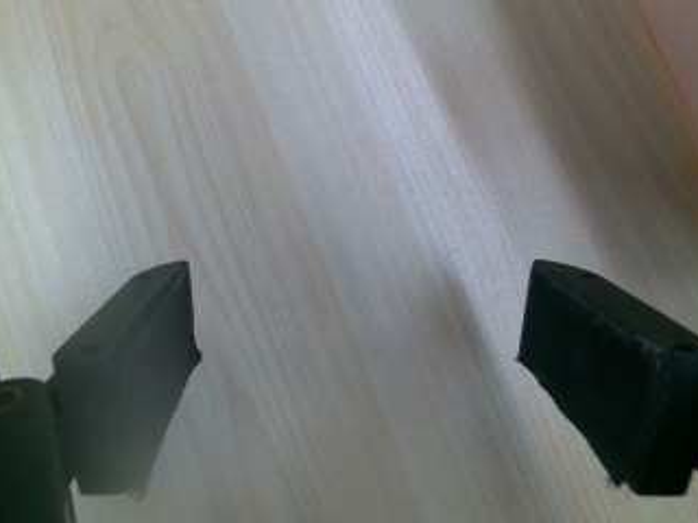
Q: Compare the surface at (271, 402) with the surface at (603, 351): which one is closer to the camera?
A: That would be the surface at (603, 351).
Q: From where this photo was taken, how far away is the surface at (35, 90)?
A: The depth is 0.144 m.
Q: For this image, determine the depth of the surface at (446, 493).
A: 0.139 m from the camera.
Q: How far is the surface at (306, 334) from where the picture was taken?
A: The surface at (306, 334) sits about 0.141 m away.
Q: What's the distance between the surface at (358, 375) and the surface at (603, 351)?
A: Roughly 0.075 m.
Q: Estimate how far from the lens the surface at (537, 105) is.
A: Looks like 0.141 m.
